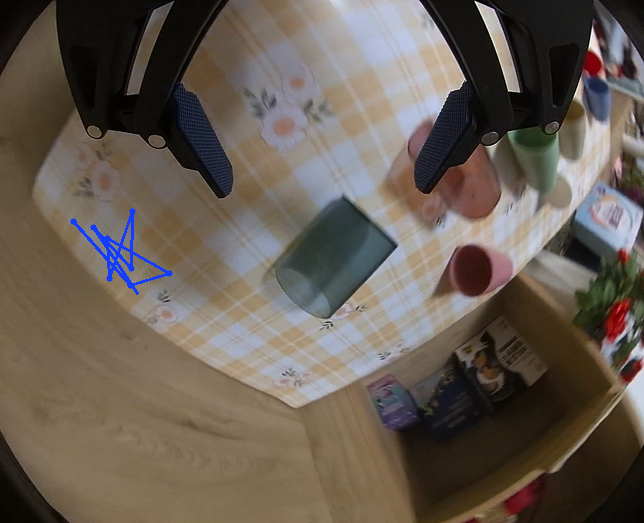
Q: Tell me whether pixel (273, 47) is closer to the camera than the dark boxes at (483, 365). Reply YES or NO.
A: YES
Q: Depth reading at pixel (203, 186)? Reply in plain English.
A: Roughly 187 mm from the viewpoint.
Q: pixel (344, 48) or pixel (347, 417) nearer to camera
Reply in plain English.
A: Pixel (344, 48) is closer.
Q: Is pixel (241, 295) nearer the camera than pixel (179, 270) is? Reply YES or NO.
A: NO
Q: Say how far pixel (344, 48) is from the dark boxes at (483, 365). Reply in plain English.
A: I'd say 682 mm.
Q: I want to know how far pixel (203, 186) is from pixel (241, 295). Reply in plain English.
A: It's about 125 mm.
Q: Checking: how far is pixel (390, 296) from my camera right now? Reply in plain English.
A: 325 mm or so.
